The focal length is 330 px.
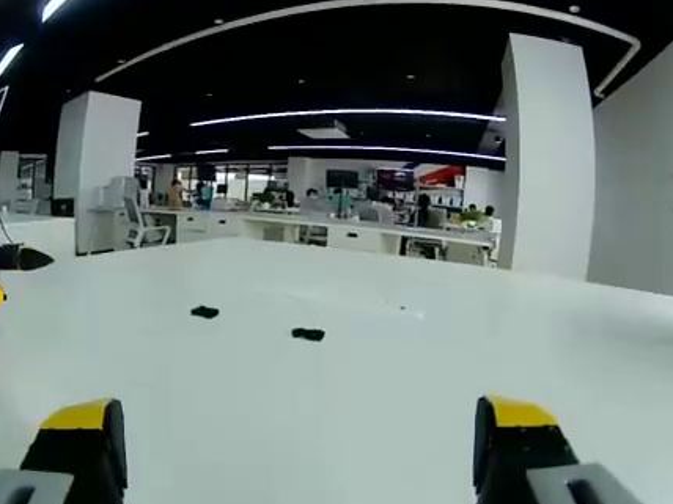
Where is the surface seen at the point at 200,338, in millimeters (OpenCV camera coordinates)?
(-130, 84, 293)

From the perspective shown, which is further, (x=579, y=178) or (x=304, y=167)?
(x=304, y=167)

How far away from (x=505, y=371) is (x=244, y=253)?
2.199ft

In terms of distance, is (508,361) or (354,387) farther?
(508,361)

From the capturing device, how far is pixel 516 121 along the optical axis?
6.958 feet

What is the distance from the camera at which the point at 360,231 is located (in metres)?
2.354

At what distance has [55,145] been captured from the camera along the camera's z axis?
3762 mm

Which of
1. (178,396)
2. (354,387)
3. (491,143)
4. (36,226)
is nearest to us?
(178,396)

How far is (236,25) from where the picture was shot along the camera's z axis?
254.9 centimetres

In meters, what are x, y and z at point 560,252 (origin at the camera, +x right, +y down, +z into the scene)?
(1.672, -0.013, 2.059)

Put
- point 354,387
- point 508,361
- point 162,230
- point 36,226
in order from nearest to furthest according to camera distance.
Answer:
point 354,387
point 508,361
point 36,226
point 162,230

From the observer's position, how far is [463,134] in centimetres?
466.2

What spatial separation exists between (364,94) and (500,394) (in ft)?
14.681

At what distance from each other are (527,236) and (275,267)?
2.135 metres

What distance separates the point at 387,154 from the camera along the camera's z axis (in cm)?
483.7

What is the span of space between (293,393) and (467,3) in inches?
111.06

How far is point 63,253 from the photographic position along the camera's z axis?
1576 mm

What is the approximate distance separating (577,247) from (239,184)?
4.518 metres

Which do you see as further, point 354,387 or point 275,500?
point 354,387

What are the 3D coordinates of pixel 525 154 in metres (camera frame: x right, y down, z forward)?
(1.392, -0.705, 2.062)

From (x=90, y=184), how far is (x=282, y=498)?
194.51 inches

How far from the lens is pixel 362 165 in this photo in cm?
494.5

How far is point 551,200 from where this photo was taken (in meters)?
2.037
